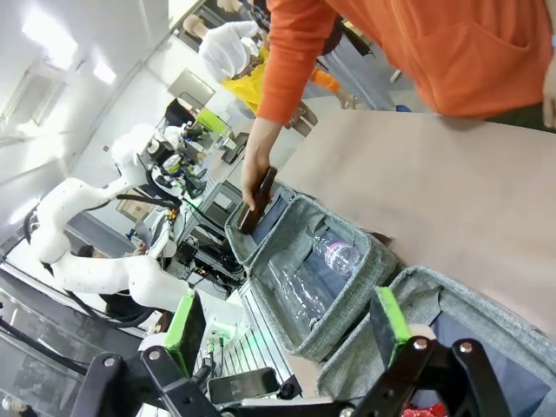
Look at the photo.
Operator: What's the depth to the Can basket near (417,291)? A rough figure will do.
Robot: 0.4 m.
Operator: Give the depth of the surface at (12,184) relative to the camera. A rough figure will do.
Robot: 2.6 m.
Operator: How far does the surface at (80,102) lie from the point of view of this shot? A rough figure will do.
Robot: 3.2 m.
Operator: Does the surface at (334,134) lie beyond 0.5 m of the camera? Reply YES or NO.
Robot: YES.
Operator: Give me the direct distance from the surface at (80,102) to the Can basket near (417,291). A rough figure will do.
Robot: 4.2 m.
